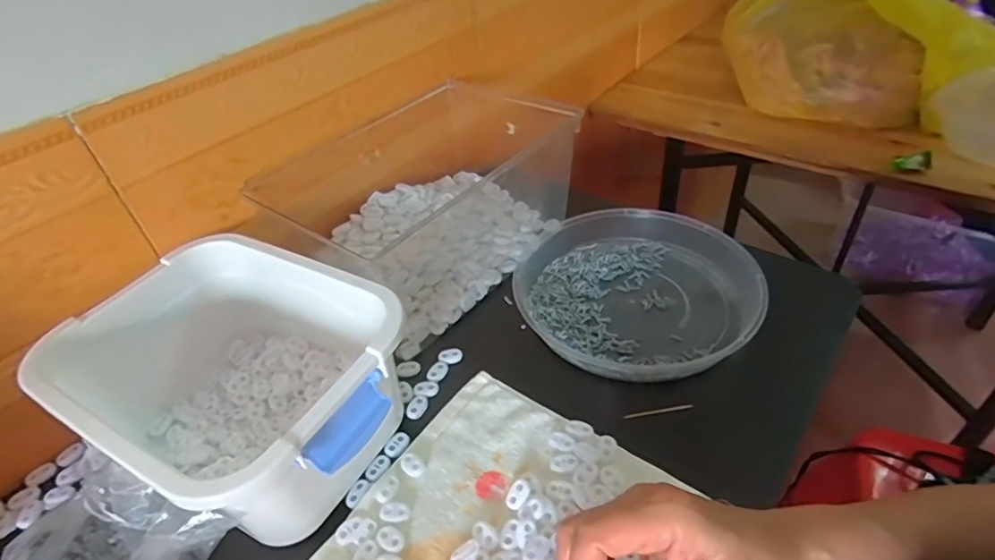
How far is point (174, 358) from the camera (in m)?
0.37
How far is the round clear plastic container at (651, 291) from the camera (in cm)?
53.5
